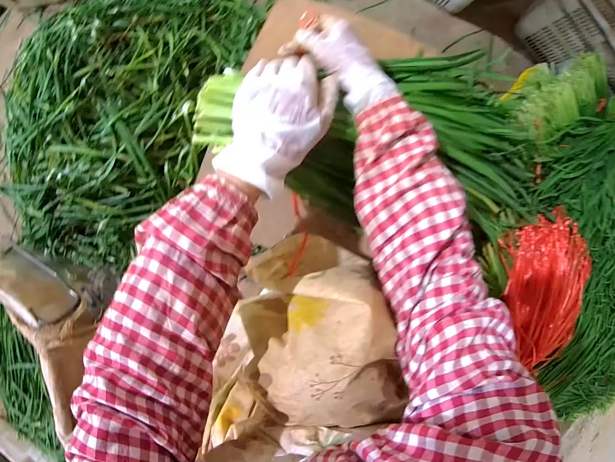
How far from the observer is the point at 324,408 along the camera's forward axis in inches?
8.81

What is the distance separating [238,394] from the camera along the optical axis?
369 mm

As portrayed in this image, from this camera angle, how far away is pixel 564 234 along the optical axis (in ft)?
1.333

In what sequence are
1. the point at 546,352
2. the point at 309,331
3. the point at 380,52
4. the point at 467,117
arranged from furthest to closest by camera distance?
the point at 546,352, the point at 380,52, the point at 467,117, the point at 309,331

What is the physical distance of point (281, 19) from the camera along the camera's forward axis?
36.6cm

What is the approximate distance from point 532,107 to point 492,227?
31.1cm

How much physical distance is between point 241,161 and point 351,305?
0.514ft

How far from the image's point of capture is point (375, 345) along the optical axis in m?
0.238

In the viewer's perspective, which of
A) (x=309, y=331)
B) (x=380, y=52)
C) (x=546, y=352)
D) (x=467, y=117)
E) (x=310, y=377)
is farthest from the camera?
(x=546, y=352)

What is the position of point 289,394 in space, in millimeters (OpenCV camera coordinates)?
(-16, 136, 230)

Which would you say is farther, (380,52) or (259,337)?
(380,52)

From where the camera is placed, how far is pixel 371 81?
0.273 meters

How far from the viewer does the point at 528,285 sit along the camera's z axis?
0.443 meters

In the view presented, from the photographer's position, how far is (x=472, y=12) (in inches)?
23.79

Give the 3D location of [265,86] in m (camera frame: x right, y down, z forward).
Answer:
(-0.039, -0.132, 0.258)

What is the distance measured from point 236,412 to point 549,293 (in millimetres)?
556

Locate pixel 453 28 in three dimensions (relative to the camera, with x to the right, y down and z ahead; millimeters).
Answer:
(397, -550, 633)

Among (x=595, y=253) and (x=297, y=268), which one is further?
(x=595, y=253)

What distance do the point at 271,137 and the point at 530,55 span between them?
0.903 meters

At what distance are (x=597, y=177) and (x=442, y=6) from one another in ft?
1.917

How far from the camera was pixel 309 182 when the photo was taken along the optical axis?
1.154 feet

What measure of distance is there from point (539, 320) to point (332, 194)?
0.458 metres

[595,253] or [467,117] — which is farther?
[595,253]
